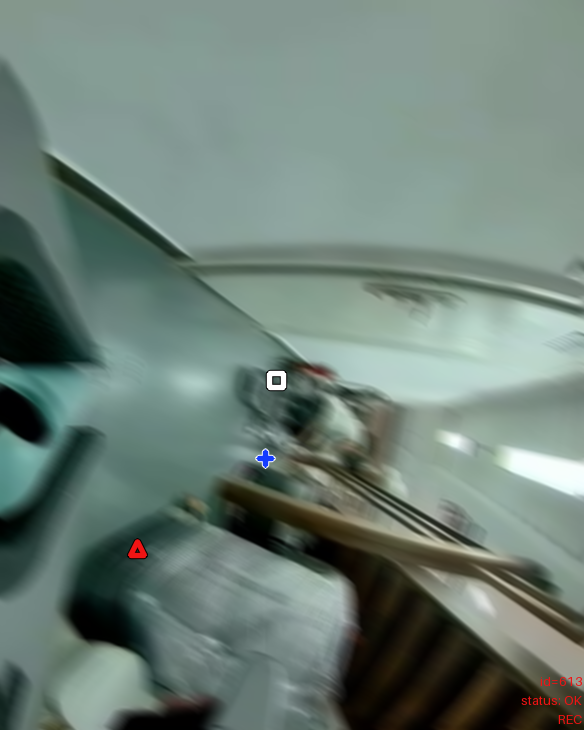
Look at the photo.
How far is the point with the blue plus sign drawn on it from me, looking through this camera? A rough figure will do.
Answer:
2.9 meters
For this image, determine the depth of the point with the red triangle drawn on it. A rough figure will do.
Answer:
1.0 meters
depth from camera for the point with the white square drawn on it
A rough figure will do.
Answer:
2.4 meters
